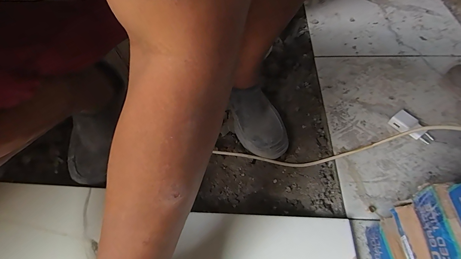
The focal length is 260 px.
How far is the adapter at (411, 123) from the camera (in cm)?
47.9
